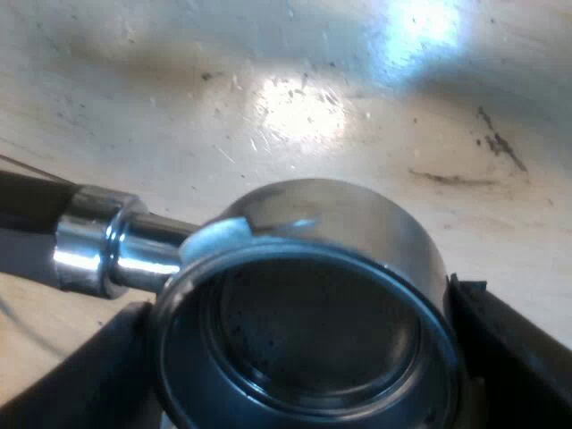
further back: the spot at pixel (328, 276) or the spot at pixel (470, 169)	The spot at pixel (470, 169)
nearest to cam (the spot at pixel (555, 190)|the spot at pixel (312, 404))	The spot at pixel (312, 404)
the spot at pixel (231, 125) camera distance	10.2 inches
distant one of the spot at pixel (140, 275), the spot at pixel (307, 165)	The spot at pixel (307, 165)
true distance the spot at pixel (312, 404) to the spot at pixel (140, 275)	1.9 inches
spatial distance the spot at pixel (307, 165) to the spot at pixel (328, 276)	5.6 inches
